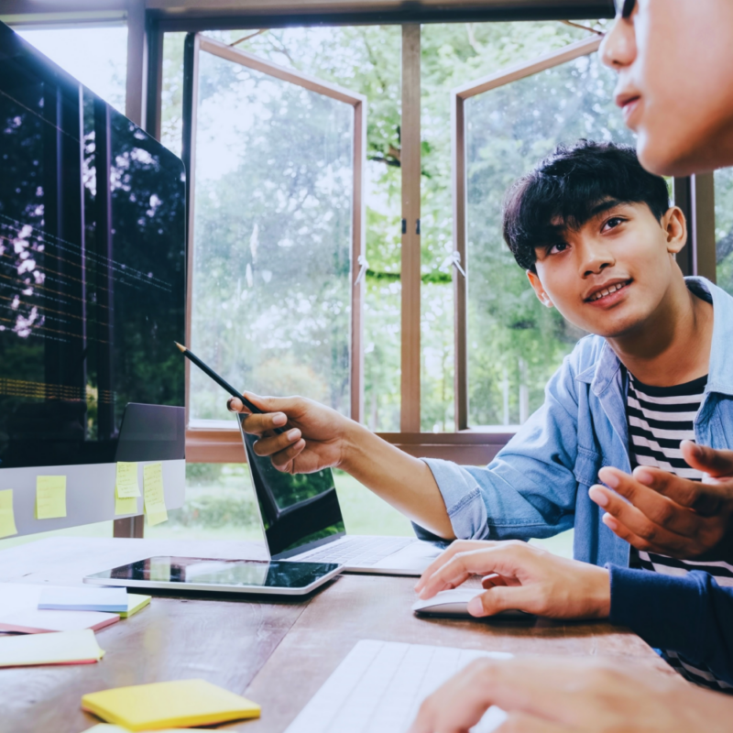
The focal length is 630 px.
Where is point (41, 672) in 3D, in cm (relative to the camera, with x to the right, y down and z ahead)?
(-27, 25, 52)

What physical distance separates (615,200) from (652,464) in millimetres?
511

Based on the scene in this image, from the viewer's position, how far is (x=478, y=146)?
2.16 meters

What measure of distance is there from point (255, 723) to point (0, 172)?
1.98ft

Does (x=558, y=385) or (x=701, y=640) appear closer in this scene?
(x=701, y=640)

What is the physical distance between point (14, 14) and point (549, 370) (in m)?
2.23

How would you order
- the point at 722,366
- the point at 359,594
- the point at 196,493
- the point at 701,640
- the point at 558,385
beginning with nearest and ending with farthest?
the point at 701,640, the point at 359,594, the point at 722,366, the point at 558,385, the point at 196,493

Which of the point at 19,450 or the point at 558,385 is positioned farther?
the point at 558,385

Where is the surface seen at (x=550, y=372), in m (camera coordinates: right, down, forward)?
(0.62, 0.02, 2.12)

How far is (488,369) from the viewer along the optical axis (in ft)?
6.97

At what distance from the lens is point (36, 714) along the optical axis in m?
0.44

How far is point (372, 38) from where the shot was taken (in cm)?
229

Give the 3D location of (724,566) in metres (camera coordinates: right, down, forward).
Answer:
(0.62, 0.35, 1.08)

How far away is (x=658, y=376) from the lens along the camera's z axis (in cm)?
126

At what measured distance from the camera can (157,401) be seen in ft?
3.16

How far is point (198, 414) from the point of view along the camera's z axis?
6.94ft

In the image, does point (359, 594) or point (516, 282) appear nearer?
point (359, 594)

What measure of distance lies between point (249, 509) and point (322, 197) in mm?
1267

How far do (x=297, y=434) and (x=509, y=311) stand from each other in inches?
49.5

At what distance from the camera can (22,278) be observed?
2.27 feet

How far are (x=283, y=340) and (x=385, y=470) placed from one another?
1013 millimetres

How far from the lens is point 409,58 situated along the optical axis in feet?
7.00

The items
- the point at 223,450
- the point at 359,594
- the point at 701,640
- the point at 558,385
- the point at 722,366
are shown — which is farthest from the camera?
the point at 223,450
